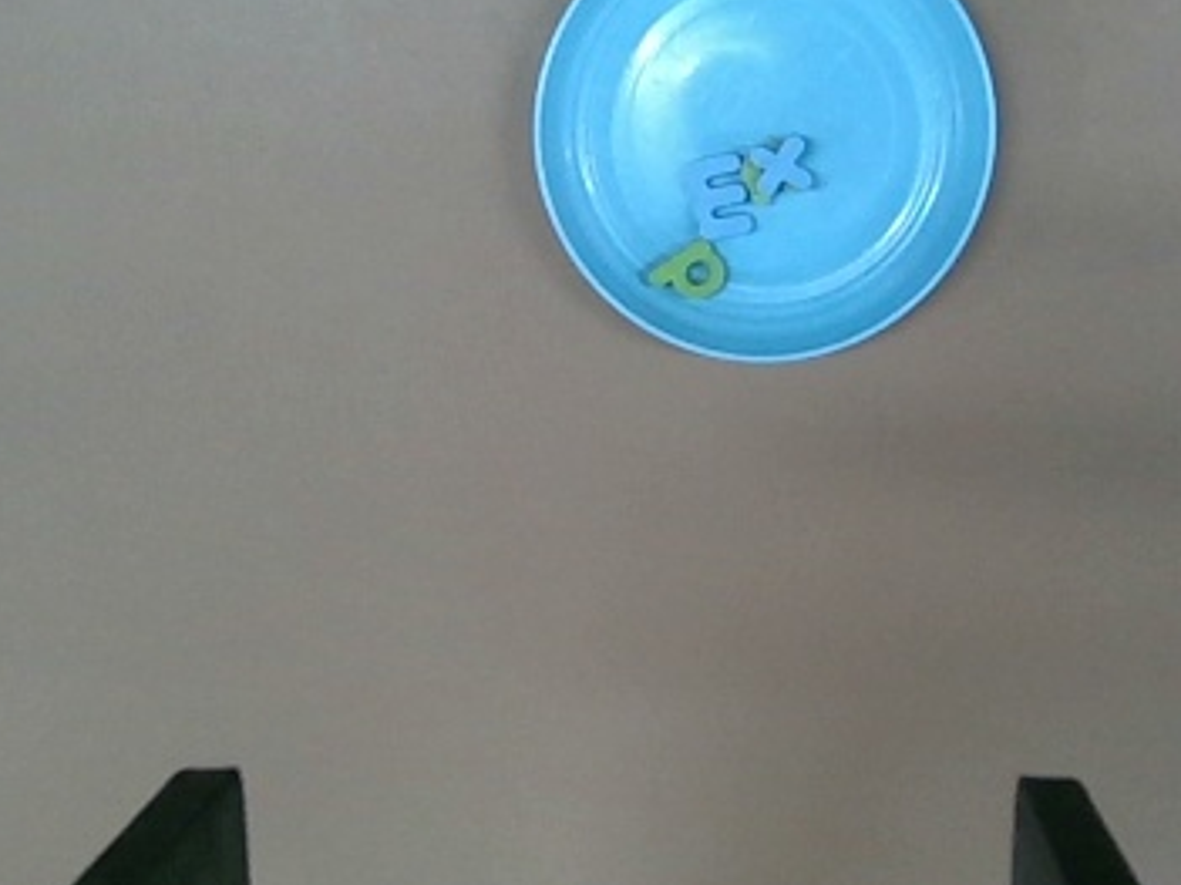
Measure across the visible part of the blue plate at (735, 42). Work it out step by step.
Actual size: about 20.2 cm
Edges: (533, 129), (997, 129)
Size in pixels = 997 - 533 = 464 px
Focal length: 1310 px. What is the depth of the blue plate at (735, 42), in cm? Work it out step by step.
Distance = focal length * actual size / size in pixels = 1310 * 20.2 / 464 = 57.0 cm
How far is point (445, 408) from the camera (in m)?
0.620
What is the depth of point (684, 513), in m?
0.628
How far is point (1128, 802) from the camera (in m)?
0.656
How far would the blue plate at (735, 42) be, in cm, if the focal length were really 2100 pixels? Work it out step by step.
Distance = focal length * actual size / size in pixels = 2100 * 20.2 / 464 = 91.4 cm
